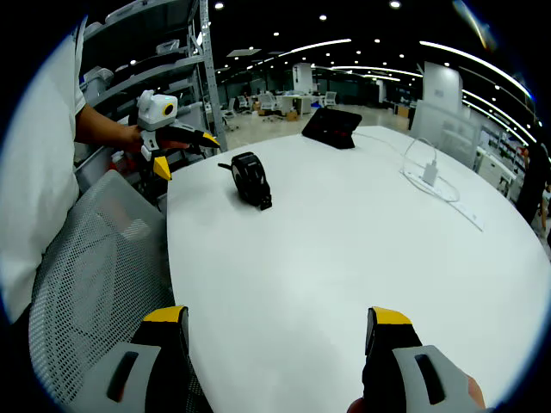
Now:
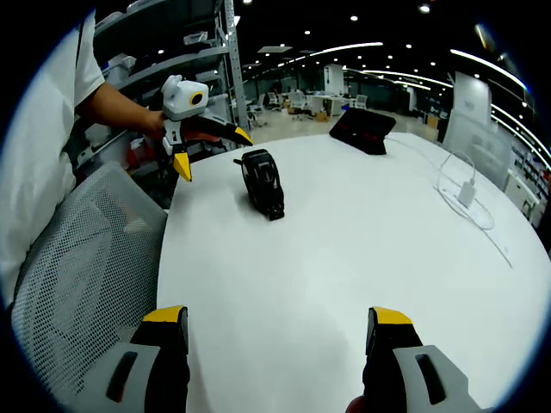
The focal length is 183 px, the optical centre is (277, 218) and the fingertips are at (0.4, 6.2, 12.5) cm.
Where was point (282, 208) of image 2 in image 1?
[270, 199]
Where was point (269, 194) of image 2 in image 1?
[258, 188]
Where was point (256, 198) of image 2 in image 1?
[247, 193]
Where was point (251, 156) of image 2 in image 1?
[241, 158]
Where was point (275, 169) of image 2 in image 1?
[261, 167]
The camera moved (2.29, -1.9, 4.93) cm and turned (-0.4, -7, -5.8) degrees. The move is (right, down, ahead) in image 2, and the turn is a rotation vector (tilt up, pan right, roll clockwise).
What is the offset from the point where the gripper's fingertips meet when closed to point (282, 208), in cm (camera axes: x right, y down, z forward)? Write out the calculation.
In image 1: (270, 199)
Lens distortion: small
Without the rotation = (270, 199) rotated by (0.4, 7, 5.8) degrees = (294, 198)
Parallax in x = 294 - 282 = 12 px
Pixels from centre = 294 - 277 = 17 px
Depth = (focal length * move right - pixels from centre * move ahead) / parallax = (183 * 2.29 - 17 * 4.93) / 12 = (419.07 - 83.81) / 12 = 335.26 / 12 = 27.9 cm
Right of the camera = (x - centre x) * depth / focal length = (282 - 277) * 27.9 / 183 = 0.8 cm
Down from the camera = (y - centre y) * depth / focal length = (208 - 218) * 27.9 / 183 = -1.5 cm
From the fingertips = (right, down, depth) - fingertips = (0.8, -1.5, 27.9) - (0.4, 6.2, 12.5) = (0.4, -7.7, 15.4) cm
If I closed now, would that point be between the fingertips? no
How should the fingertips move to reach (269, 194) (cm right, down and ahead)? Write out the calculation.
In image 1: (258, 188)
Lens distortion: too large to triangulate
Depth by eye ~ 26.4 cm
Right of the camera = (x - centre x) * depth / focal length = (269 - 277) * 26.4 / 183 = -1.2 cm
Down from the camera = (y - centre y) * depth / focal length = (194 - 218) * 26.4 / 183 = -3.5 cm
From the fingertips = (right, down, depth) - fingertips = (-1.2, -3.5, 26.4) - (0.4, 6.2, 12.5) = (-1.6, -9.7, 13.9) cm
If I closed now, would that point be between the fingertips? no
